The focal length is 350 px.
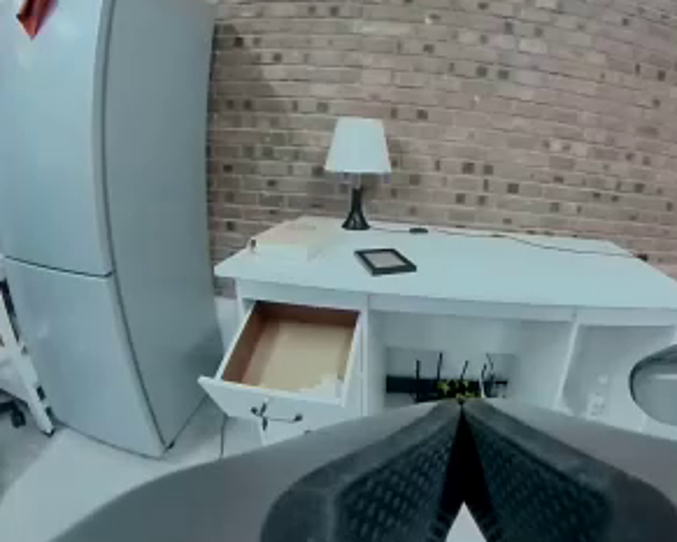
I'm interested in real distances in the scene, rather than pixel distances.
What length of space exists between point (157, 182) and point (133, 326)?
438 mm

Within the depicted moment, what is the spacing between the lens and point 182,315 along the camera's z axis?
133.1 cm

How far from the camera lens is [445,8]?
1001mm

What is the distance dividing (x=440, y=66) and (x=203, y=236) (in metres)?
1.099

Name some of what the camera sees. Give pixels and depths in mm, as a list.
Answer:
- open drawer [291, 347]: 964 mm

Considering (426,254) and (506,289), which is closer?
(506,289)

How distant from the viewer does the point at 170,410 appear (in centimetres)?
126.6

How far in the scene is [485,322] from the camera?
124.4 centimetres

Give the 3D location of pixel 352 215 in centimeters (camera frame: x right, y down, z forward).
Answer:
(4.3, -18.9, 119.5)

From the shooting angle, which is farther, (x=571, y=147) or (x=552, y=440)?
(x=571, y=147)

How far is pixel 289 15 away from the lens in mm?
1142

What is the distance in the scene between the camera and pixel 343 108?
1214mm

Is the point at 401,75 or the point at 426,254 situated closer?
the point at 426,254

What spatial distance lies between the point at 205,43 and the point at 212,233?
73.6 cm

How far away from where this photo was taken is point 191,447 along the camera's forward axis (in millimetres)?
1254

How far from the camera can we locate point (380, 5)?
105.5 cm

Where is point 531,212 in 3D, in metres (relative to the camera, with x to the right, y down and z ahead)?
(0.722, -0.217, 1.175)

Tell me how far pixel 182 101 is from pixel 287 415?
1020mm
